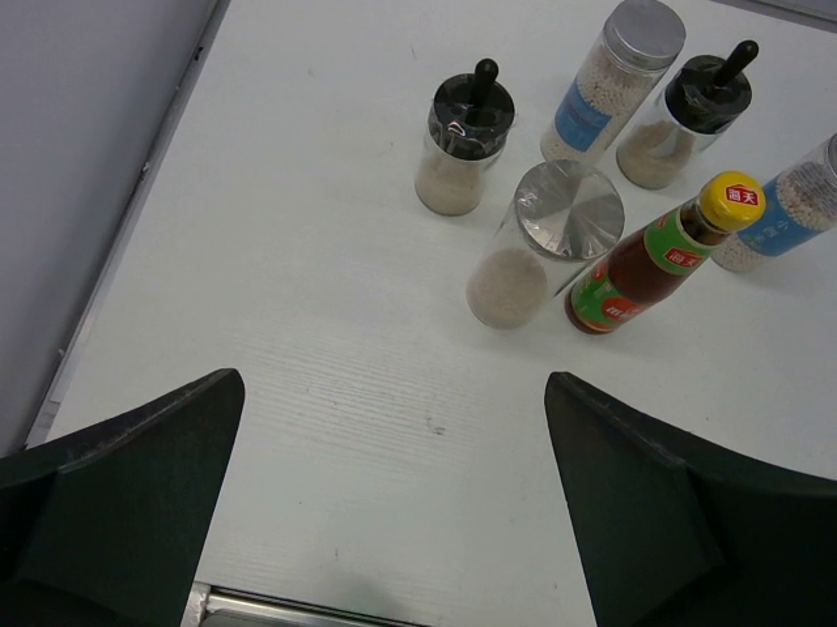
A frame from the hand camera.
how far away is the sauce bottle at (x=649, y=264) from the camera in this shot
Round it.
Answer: Roughly 13in.
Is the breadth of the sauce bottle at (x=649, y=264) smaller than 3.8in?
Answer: Yes.
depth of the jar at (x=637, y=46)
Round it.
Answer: Roughly 14in.
